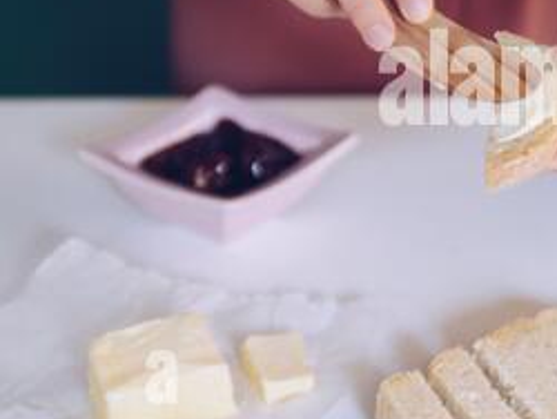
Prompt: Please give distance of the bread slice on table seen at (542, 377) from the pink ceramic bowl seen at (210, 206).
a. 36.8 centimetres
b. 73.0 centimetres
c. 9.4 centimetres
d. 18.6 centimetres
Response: d. 18.6 centimetres

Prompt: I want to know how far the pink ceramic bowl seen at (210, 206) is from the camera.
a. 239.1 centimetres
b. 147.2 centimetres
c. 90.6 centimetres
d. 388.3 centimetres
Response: c. 90.6 centimetres

